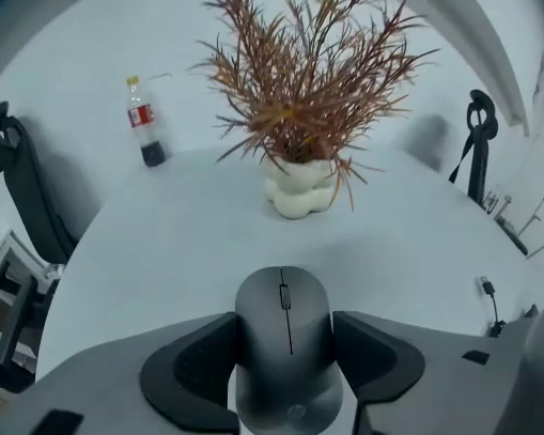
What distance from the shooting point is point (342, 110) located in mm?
135

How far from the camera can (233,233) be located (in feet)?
0.66

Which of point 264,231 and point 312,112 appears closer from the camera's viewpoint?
point 312,112

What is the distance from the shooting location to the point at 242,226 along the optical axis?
0.689ft

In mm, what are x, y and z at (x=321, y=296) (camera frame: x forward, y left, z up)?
(89, -30, -48)

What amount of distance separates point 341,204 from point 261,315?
0.711 ft

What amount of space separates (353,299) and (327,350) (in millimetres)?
79

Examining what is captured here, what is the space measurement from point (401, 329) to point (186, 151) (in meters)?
0.58

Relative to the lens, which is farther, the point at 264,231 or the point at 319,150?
the point at 264,231

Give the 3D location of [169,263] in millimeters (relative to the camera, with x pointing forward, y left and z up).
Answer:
(166, 120, -51)

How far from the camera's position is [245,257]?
0.17 meters

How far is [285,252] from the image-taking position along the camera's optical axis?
0.18 m

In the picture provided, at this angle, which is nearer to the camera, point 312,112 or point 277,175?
point 312,112

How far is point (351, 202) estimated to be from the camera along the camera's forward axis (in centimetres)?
24.8

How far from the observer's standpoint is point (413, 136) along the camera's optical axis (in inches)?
21.72

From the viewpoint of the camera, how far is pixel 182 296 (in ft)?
0.45

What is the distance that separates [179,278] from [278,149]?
17.1cm
